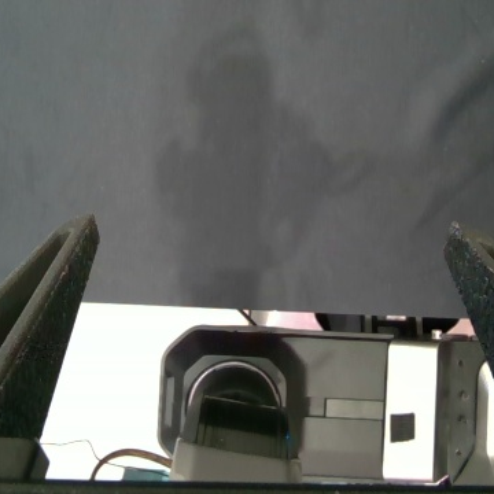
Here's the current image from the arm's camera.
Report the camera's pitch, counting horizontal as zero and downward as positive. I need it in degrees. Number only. 67
